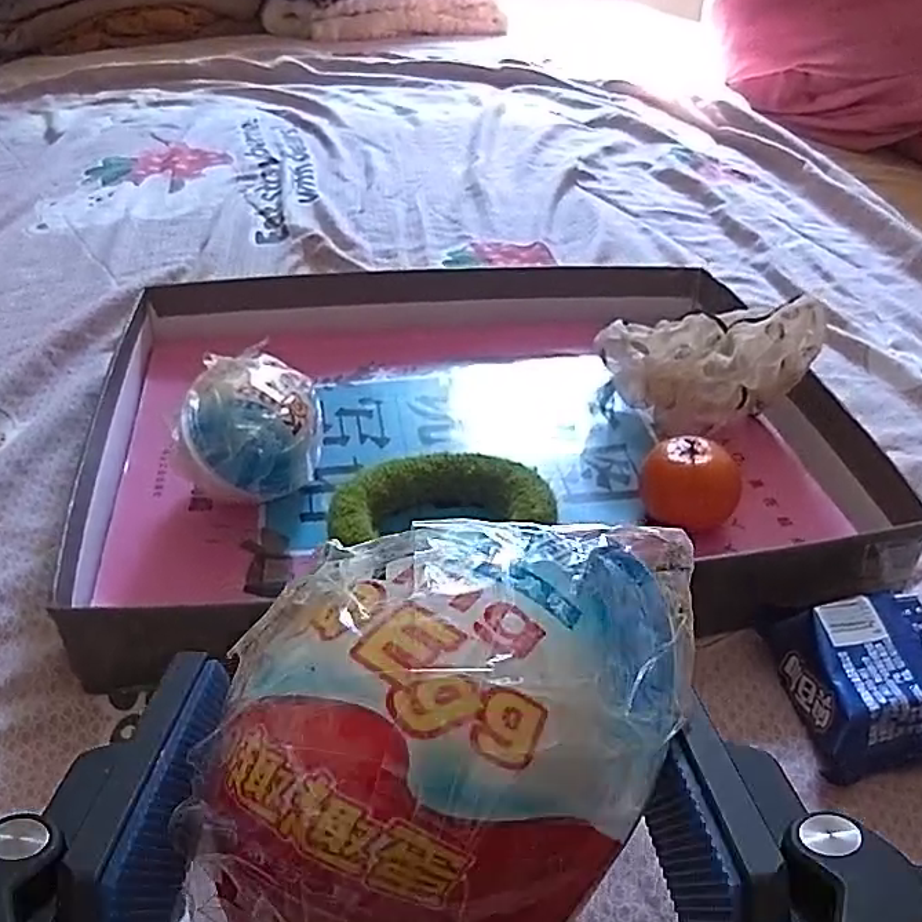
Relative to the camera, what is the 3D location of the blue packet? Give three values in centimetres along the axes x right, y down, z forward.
(13.4, 6.9, 22.2)
